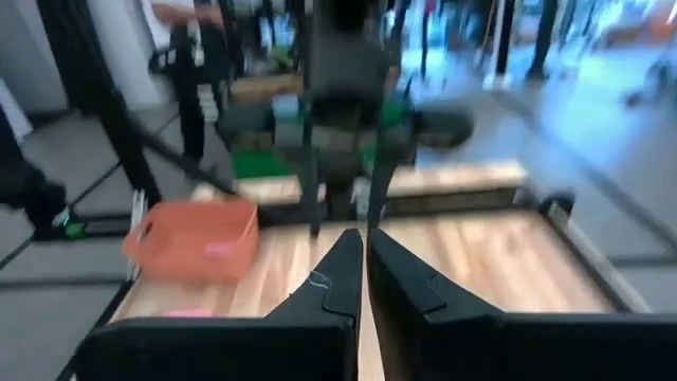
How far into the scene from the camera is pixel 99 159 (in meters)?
3.19

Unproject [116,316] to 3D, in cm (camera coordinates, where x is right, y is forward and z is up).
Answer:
(-33.9, 52.7, -19.9)

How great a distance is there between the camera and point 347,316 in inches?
2.29

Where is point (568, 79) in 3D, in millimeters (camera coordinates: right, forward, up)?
(2565, 3763, 1195)

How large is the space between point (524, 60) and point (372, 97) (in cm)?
476.4

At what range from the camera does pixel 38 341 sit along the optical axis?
4.980 ft

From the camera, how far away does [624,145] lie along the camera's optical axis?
2463 mm

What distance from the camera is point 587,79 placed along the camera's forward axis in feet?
12.12

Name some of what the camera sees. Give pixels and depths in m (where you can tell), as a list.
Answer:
- pink block (217, 251)
- orange bin (196, 240): 0.658 m

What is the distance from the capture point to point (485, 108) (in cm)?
330.2

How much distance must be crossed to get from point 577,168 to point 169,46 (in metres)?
2.52

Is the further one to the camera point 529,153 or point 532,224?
point 529,153

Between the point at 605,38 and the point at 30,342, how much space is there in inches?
236.45

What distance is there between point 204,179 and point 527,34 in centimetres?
460.0

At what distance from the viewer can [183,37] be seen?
1644 millimetres

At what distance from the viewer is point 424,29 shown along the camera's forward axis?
4443mm

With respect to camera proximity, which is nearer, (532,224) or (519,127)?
(532,224)

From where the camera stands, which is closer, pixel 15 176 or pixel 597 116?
pixel 15 176
